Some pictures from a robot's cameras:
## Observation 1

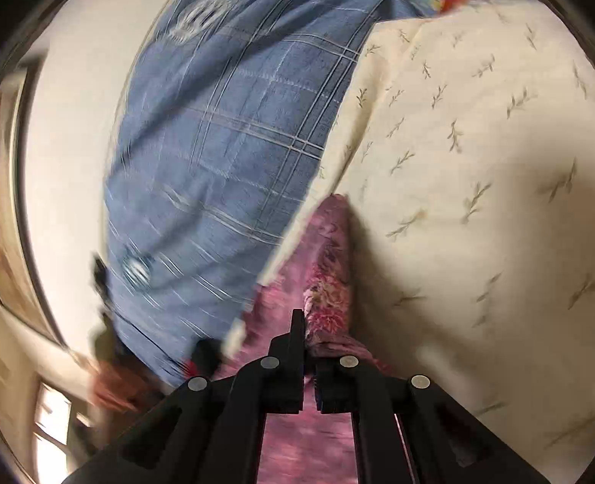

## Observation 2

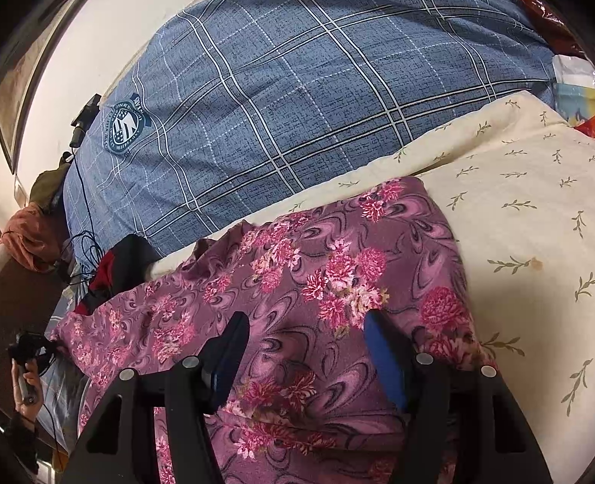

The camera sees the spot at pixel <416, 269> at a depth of 113 millimeters.
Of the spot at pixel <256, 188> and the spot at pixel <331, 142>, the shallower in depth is the spot at pixel <331, 142>.
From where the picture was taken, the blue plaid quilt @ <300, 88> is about 232 millimeters away.
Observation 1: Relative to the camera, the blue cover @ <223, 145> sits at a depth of 299 millimeters.
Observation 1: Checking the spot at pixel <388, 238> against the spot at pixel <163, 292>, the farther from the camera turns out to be the spot at pixel <163, 292>.
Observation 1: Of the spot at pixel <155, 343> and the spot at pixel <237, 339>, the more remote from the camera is the spot at pixel <155, 343>.
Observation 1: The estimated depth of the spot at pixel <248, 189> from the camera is 323 millimeters.
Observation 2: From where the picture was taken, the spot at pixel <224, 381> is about 74 millimeters away.
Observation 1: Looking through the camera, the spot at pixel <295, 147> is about 288 millimeters away.
